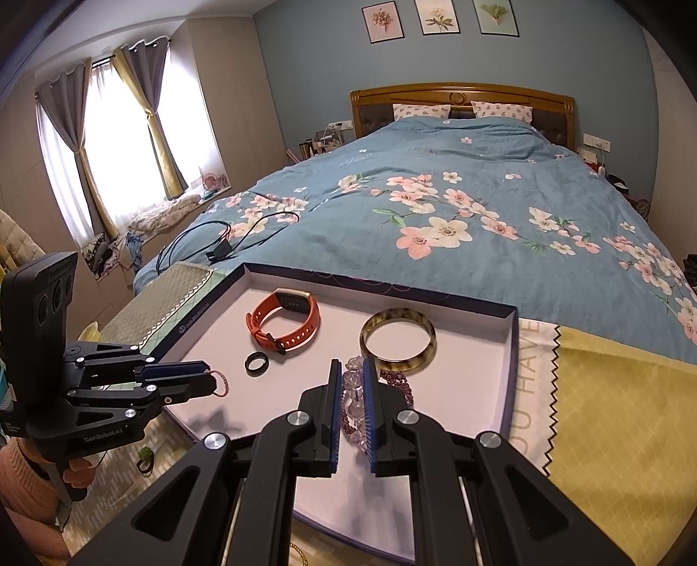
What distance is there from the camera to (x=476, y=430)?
0.148 m

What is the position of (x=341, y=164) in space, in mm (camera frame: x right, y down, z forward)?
(-37, -578, 1023)

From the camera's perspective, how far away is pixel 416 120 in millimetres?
1489

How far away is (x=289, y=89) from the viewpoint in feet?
6.646

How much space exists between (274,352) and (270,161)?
109.97 inches

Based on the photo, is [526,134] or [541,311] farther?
[526,134]

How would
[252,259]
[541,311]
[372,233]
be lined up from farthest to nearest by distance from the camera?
1. [252,259]
2. [372,233]
3. [541,311]

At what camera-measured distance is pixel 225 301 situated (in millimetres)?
293

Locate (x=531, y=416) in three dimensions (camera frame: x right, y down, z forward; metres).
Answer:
(0.127, 0.080, 0.143)

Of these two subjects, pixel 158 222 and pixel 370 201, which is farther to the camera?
pixel 158 222

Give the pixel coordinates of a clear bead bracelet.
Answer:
[354,392]

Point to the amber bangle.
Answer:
(398, 334)

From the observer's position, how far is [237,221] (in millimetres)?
815

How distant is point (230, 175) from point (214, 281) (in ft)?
7.511

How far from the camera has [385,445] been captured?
0.221 ft

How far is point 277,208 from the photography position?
87.0cm

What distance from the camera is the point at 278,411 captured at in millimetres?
187

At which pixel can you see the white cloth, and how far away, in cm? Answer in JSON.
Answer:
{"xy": [529, 388], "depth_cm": 16.0}

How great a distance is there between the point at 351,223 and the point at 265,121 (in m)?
2.577

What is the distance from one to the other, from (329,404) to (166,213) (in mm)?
2315
